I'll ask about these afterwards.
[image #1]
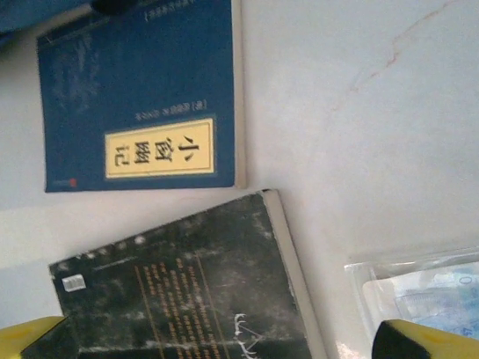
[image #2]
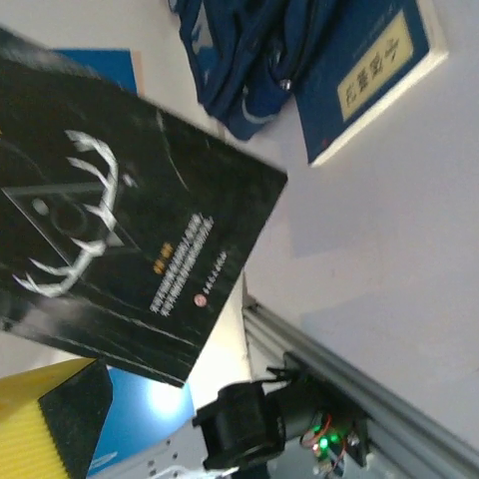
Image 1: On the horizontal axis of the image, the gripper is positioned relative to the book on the right.
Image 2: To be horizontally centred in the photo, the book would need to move left.
